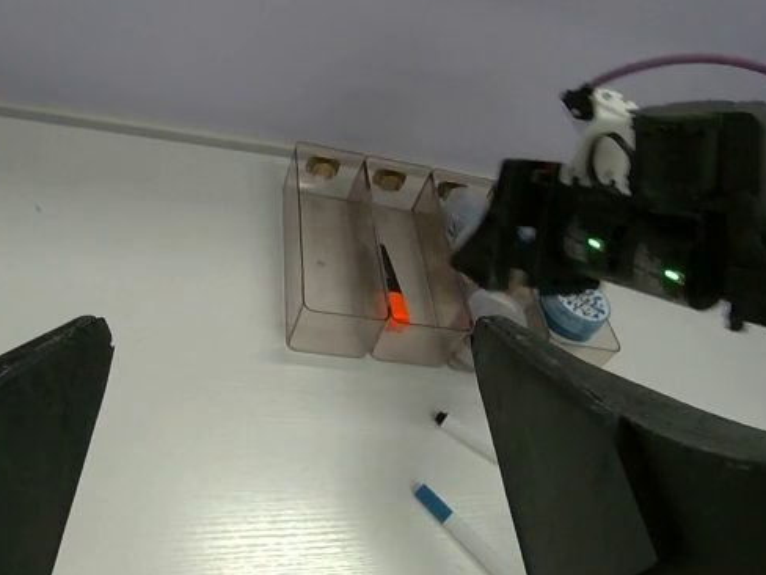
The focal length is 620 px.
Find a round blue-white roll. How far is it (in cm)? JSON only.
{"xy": [579, 314], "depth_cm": 57.6}
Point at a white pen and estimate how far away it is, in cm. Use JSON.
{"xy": [457, 432], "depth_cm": 53.4}
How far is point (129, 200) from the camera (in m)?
0.622
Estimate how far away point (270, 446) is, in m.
0.481
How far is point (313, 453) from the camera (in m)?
0.487
